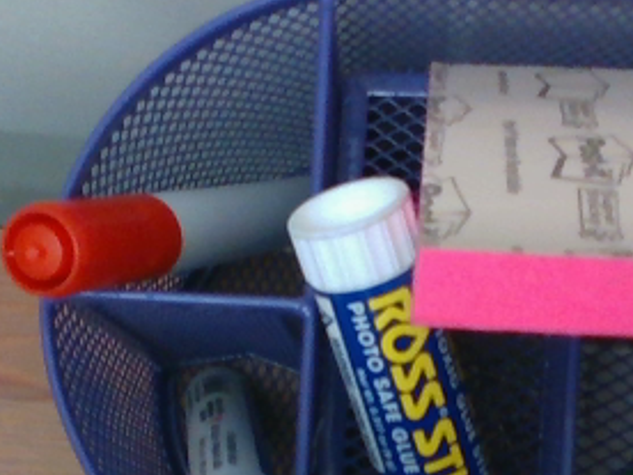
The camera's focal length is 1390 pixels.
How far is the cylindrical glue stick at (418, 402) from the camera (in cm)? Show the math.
Real span ≈ 1.8 cm
Endpoints: (359, 421), (462, 389)
Span in the image = √((462 - 359)² + (421 - 389)²) = 108 px
Depth = focal length · real span / span in the image = 1390 · 1.8 / 108 = 23.2 cm
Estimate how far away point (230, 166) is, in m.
0.287
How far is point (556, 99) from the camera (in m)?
0.242
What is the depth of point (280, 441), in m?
0.312
